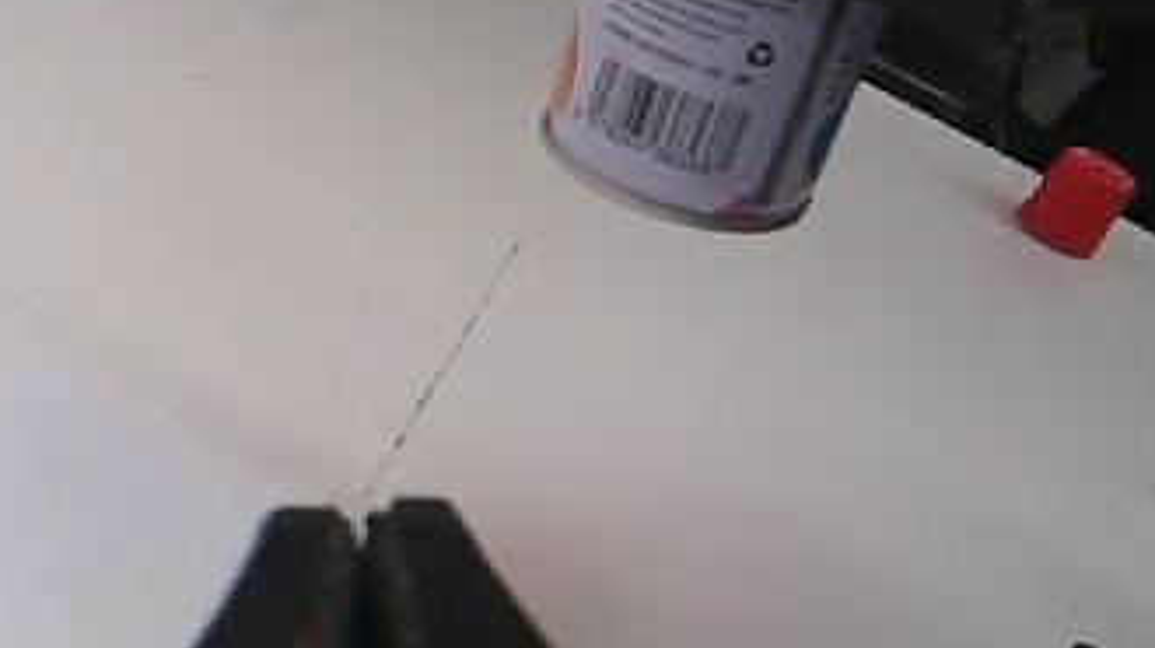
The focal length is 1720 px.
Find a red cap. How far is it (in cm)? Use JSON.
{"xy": [1076, 194], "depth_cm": 71.5}
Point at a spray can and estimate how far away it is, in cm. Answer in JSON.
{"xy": [680, 78], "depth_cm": 28.2}
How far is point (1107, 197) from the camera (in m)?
0.710
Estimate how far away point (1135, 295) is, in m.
0.720
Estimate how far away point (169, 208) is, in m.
0.501
